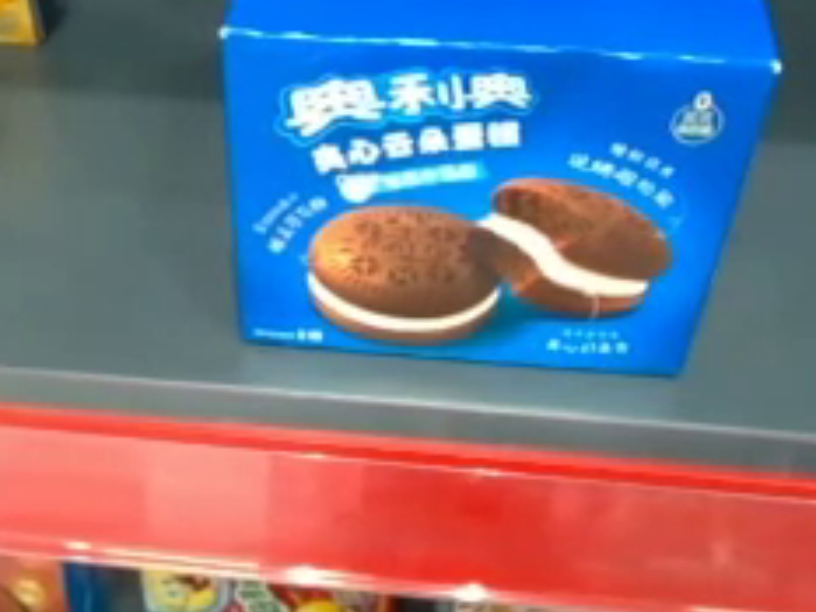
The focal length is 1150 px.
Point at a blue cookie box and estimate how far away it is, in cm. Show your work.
Location: (516, 26)
Edge pixels: (226, 104), (761, 128)
Apparent size = √((761 - 226)² + (128 - 104)²) = 536 px
Physical size ≈ 10.2 cm
Depth = focal length × physical size / apparent size = 1150 × 10.2 / 536 = 21.9 cm
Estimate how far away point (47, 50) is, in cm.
35.4
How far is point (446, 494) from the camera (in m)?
0.26
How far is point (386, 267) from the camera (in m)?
0.25
